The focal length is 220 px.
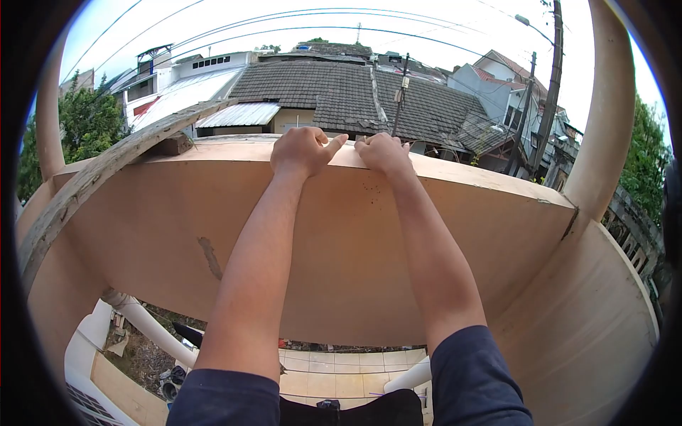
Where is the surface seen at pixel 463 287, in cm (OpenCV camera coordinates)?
(15.3, 9.7, 24.7)

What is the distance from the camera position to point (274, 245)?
24.2 centimetres

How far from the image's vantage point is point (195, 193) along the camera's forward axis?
1.389 ft

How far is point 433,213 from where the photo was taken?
0.31 metres

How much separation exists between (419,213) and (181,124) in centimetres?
62.6

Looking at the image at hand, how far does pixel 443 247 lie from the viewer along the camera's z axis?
28.0 centimetres

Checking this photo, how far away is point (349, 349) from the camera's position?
3.34 metres

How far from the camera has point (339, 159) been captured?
1.322ft

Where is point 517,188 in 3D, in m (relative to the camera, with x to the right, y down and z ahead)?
(0.472, -0.069, 0.469)

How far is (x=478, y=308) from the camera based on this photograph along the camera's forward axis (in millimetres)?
237

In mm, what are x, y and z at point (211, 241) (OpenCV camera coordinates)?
(-376, 77, 509)

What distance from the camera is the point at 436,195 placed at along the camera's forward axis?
441 millimetres

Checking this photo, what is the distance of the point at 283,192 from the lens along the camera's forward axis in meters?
0.30
